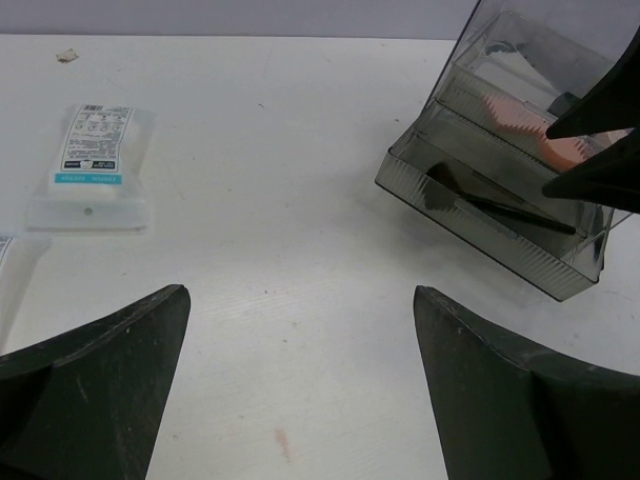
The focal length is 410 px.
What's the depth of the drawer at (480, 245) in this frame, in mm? around 443mm
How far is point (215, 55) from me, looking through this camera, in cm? around 62.3cm
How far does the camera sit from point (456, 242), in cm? around 51.6cm
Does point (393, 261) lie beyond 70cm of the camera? no
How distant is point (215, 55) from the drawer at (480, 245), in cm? around 47.1cm
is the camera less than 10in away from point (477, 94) no
